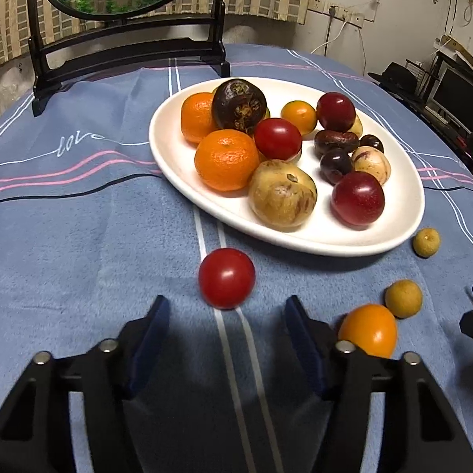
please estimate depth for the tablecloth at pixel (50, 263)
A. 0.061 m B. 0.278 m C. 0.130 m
C

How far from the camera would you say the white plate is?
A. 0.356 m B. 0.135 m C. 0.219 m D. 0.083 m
B

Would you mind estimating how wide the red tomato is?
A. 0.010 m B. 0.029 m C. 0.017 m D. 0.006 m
B

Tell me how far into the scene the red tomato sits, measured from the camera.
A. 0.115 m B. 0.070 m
A

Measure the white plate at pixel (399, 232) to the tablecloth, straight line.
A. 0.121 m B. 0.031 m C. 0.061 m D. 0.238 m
D

